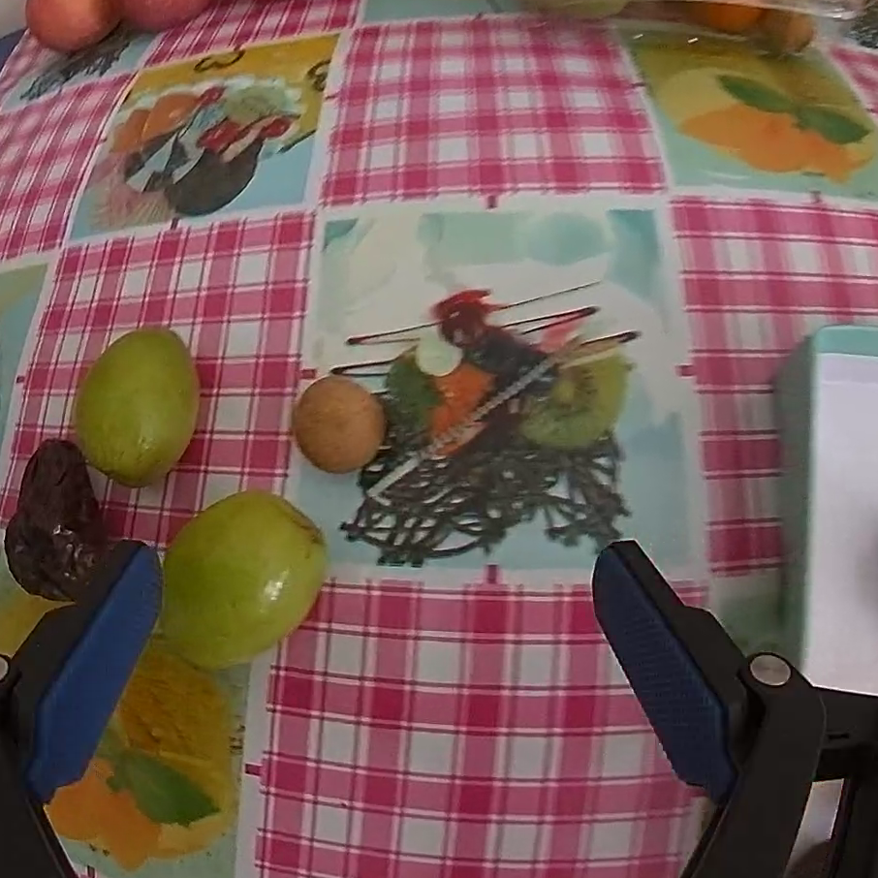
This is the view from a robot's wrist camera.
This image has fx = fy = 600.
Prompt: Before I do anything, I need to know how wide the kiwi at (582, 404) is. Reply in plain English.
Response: It's about 2.2 centimeters across.

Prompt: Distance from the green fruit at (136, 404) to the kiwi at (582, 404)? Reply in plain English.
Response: Best guess: 12.9 centimeters.

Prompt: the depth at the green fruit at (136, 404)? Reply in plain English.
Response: Around 16.2 centimeters.

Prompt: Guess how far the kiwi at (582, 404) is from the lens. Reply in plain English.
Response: Around 16.6 centimeters.

